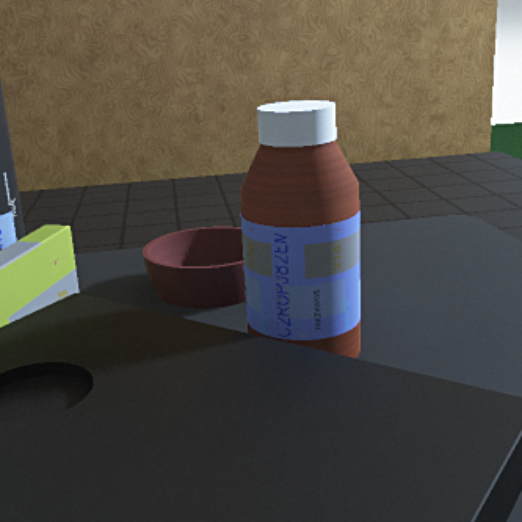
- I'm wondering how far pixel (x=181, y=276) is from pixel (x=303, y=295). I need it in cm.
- 9.0 cm
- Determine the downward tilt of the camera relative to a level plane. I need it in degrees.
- 19 deg
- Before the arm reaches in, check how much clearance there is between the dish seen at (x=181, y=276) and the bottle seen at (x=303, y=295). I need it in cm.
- 3.2 cm
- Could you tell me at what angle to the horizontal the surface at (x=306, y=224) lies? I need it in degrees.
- 89 deg
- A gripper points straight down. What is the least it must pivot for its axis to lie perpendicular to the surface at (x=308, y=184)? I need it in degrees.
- 62 deg
